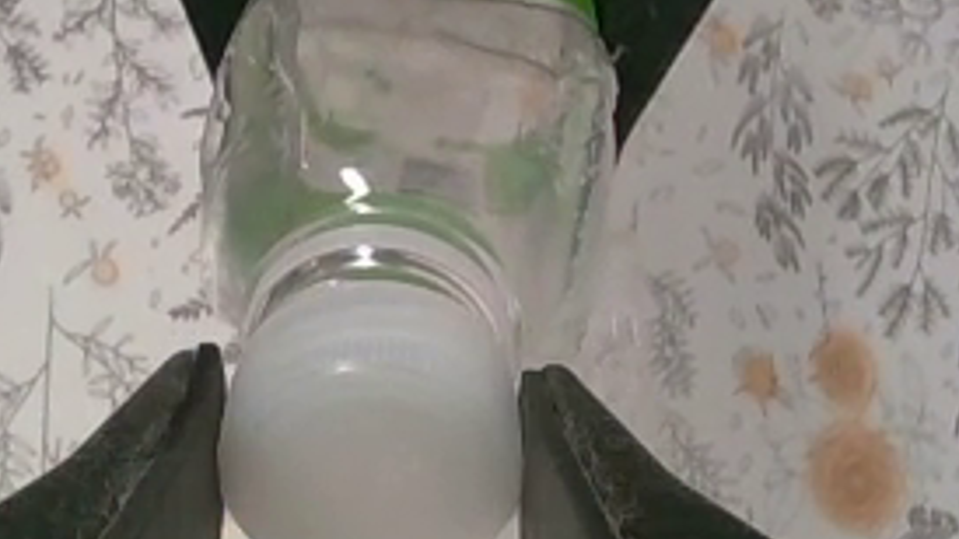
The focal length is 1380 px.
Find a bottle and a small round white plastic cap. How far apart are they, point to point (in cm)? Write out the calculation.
Bottle: pixel (407, 148), depth ≈ 18.1 cm
Small round white plastic cap: pixel (369, 446), depth ≈ 13.9 cm
Difference in the image plane ≈ 3.2 cm
Depth difference = 18.1 - 13.9 = 4.2 cm
Distance = sqrt(difference in the image plane^2 + depth difference^2) = sqrt(3.2^2 + 4.2^2) = 5.3 cm
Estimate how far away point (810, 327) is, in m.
0.536
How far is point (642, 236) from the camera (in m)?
0.527
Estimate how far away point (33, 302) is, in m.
0.460
